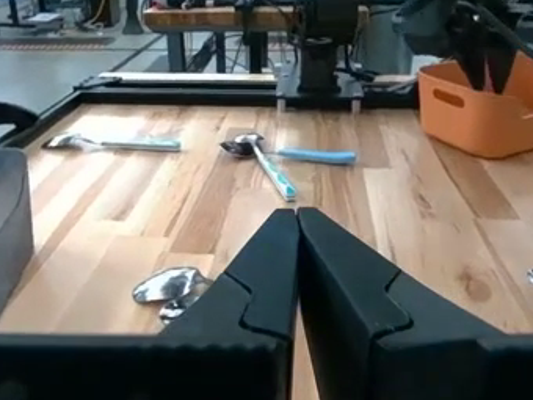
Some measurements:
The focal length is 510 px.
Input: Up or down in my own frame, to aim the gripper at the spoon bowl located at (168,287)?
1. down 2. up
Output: 1
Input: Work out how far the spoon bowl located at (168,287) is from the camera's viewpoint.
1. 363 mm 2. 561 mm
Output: 1
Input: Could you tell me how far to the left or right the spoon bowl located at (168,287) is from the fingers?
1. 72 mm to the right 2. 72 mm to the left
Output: 2
